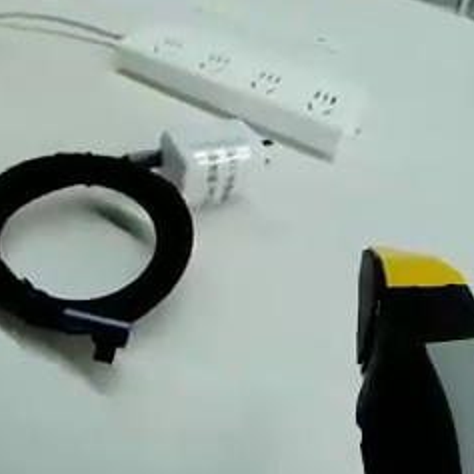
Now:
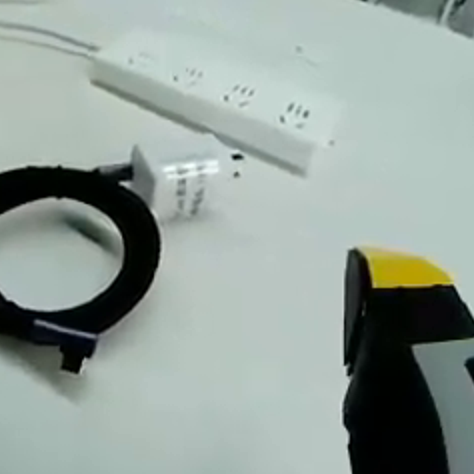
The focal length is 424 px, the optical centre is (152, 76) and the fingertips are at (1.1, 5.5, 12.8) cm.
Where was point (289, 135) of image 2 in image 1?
[316, 121]
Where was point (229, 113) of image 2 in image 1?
[256, 100]
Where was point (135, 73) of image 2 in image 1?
[160, 60]
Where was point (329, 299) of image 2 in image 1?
[348, 291]
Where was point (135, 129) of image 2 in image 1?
[162, 116]
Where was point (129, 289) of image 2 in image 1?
[161, 276]
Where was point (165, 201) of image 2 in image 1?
[196, 186]
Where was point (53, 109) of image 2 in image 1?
[77, 97]
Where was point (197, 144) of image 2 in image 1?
[226, 130]
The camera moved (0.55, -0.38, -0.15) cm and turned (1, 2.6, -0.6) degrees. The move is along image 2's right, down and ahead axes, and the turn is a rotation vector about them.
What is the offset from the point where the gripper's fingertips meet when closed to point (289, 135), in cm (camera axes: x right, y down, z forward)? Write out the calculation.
Match in image 1: (316, 121)
Lens distortion: too large to triangulate
Depth ~ 27.9 cm
Right of the camera ~ 9.4 cm
Down from the camera ~ 4.1 cm
From the fingertips = (right, down, depth) - fingertips = (9.4, 4.1, 27.9) - (1.1, 5.5, 12.8) = (8.3, -1.4, 15.1) cm
If I closed now, would that point be between the fingertips? no
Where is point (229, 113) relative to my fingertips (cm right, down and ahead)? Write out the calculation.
Match in image 1: (256, 100)
Lens distortion: small
With the camera's turn undone = (256, 100) rotated by (-1, -2.6, 0.6) degrees = (236, 108)
Shift in x = 236 - 229 = 7 px, too small to triangulate
Depth ~ 30.0 cm
Right of the camera = (x - centre x) * depth / focal length = (229 - 152) * 30.0 / 424 = 5.4 cm
Down from the camera = (y - centre y) * depth / focal length = (113 - 76) * 30.0 / 424 = 2.6 cm
From the fingertips = (right, down, depth) - fingertips = (5.4, 2.6, 30.0) - (1.1, 5.5, 12.8) = (4.3, -2.9, 17.2) cm
If I closed now, would that point be between the fingertips? no
